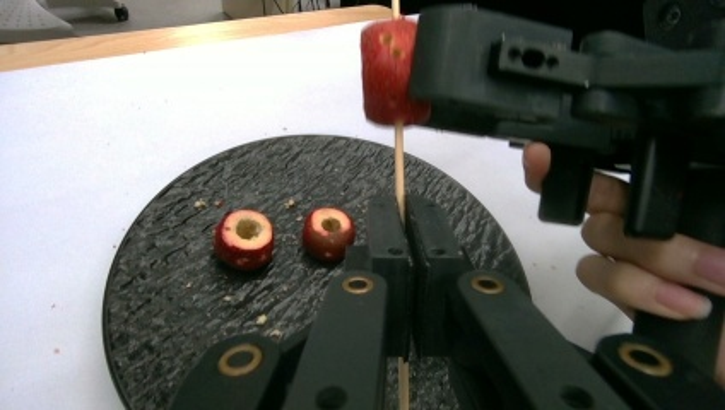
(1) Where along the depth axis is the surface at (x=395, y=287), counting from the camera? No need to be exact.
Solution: The depth is 0.08 meters.
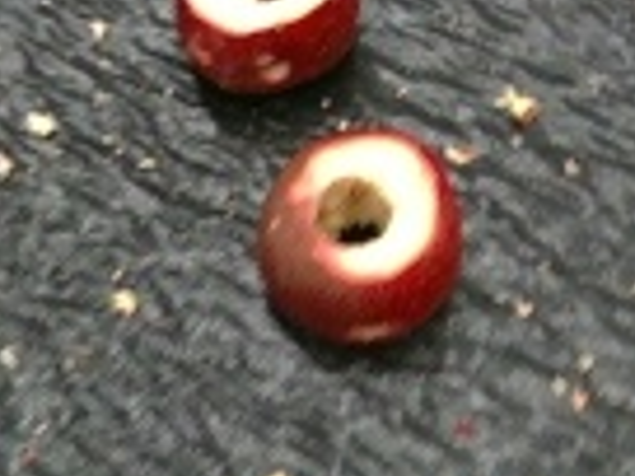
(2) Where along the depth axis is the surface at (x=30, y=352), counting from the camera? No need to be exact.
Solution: The depth is 0.15 meters.
